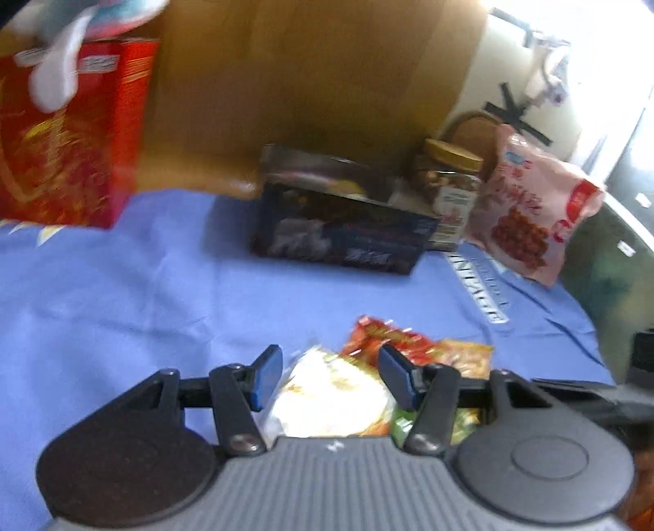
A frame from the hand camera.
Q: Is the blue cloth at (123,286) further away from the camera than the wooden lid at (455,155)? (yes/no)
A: No.
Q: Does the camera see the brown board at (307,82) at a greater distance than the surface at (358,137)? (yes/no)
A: No.
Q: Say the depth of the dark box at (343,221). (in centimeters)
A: It's roughly 29.5 centimeters from the lens.
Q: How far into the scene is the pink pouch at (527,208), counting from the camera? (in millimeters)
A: 432 millimeters.
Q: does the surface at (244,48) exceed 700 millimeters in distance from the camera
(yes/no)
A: No.
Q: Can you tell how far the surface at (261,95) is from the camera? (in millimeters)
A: That's 338 millimeters.
